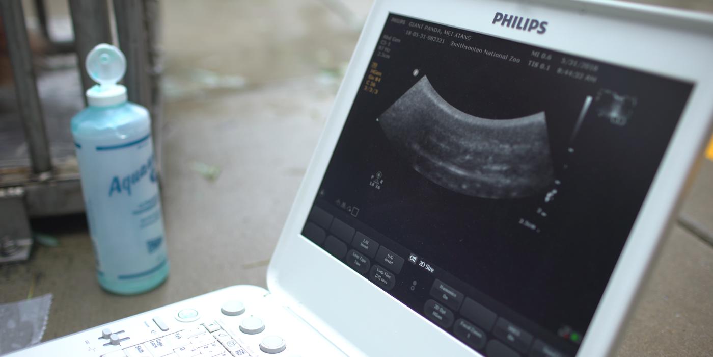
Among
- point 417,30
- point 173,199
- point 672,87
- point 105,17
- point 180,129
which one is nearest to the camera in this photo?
point 672,87

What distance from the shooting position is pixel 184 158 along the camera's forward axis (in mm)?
1065

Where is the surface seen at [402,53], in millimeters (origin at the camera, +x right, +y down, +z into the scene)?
(43, -118, 504)

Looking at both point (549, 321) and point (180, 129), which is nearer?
point (549, 321)

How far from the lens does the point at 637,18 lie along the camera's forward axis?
1.19 feet

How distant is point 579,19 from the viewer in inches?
15.6

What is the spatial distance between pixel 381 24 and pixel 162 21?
163 cm

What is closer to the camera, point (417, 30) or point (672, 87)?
point (672, 87)

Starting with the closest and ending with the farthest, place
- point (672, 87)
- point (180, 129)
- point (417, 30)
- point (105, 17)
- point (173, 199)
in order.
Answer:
point (672, 87)
point (417, 30)
point (105, 17)
point (173, 199)
point (180, 129)

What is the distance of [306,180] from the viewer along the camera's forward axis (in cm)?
57

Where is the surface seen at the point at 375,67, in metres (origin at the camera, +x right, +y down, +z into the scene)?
(0.02, -0.11, 0.52)

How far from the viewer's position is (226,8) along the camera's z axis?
86.1 inches

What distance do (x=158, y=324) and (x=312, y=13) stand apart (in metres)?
1.89

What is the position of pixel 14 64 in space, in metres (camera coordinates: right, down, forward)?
(-0.45, -0.15, 0.69)

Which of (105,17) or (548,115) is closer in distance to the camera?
(548,115)

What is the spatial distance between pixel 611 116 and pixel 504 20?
0.12 metres

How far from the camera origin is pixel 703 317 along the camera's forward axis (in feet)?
2.21

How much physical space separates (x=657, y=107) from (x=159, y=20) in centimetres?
128

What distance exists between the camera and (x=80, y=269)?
75cm

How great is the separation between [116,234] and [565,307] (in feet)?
1.78

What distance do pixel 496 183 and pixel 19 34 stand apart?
0.63 metres

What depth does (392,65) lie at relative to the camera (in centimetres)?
51

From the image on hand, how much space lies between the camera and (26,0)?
220cm
